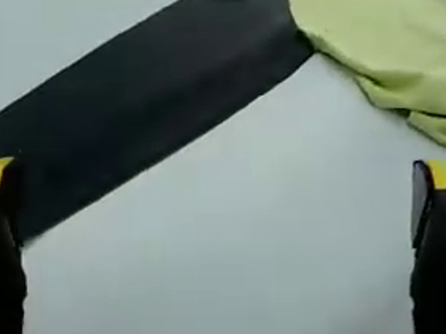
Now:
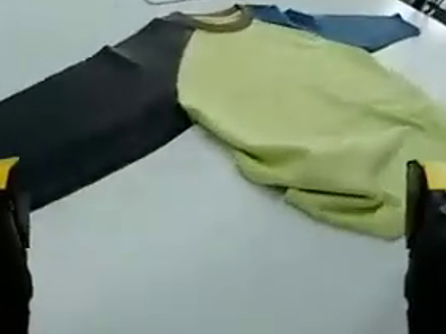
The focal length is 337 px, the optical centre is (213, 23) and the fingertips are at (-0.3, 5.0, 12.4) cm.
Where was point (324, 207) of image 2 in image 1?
[444, 130]
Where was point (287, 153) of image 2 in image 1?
[405, 79]
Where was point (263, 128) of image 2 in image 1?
[378, 55]
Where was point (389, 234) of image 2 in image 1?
out of view
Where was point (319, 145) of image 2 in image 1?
[430, 73]
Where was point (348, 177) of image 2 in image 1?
out of view
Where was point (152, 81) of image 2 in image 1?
[265, 11]
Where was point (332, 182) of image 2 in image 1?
out of view
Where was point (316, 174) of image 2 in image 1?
[432, 98]
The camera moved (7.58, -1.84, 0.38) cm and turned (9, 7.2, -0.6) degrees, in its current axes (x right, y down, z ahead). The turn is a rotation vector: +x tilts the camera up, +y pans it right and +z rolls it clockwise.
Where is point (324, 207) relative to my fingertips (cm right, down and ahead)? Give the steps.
Same point in image 1: (444, 130)
Lens distortion: too large to triangulate
Estimated depth: about 23.2 cm
Right of the camera: about 9.0 cm
Down from the camera: about 15.0 cm
Offset = (right, down, depth) - fingertips = (9.0, 15.0, 23.2) - (-0.3, 5.0, 12.4) = (9.3, 10.0, 10.8) cm
Would the fingertips close on that exact spot? no
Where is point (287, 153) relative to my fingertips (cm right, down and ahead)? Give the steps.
Same point in image 1: (405, 79)
Lens distortion: too large to triangulate
Estimated depth: about 26.5 cm
Right of the camera: about 6.3 cm
Down from the camera: about 11.1 cm
Offset = (right, down, depth) - fingertips = (6.3, 11.1, 26.5) - (-0.3, 5.0, 12.4) = (6.6, 6.1, 14.1) cm
Would the fingertips close on that exact spot? no
